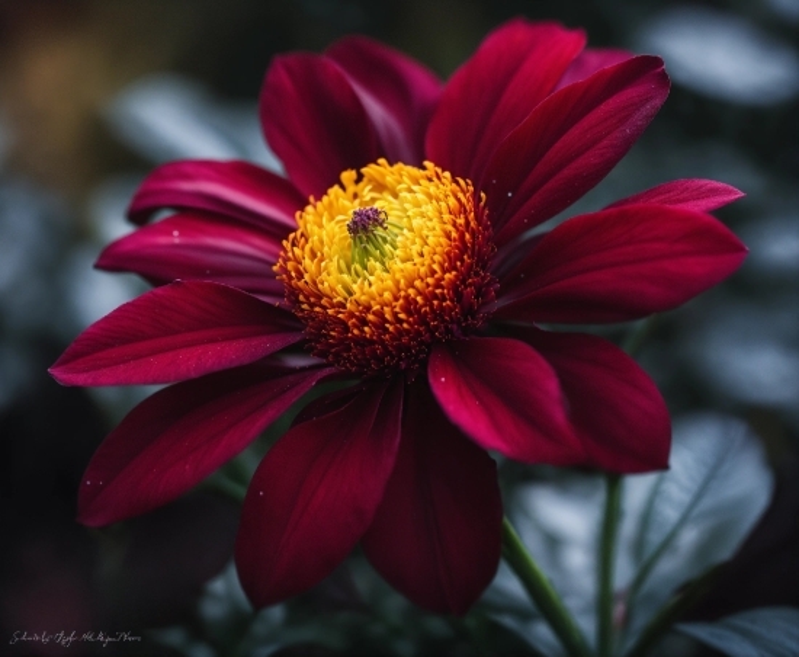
Give an estimate of the distance between the green leaf at pixel (695, 509) and the flower at pixel (400, 304). Roughly is fine. -> 5 centimeters
Planning a pinch grasp: is the flower at pixel (400, 304) narrower than the 4.5 centimeters finger gap? (yes/no) -> no
In this image, is the yellow floral disc at pixel (388, 268) narrower than 4.3 centimeters? (yes/no) -> yes
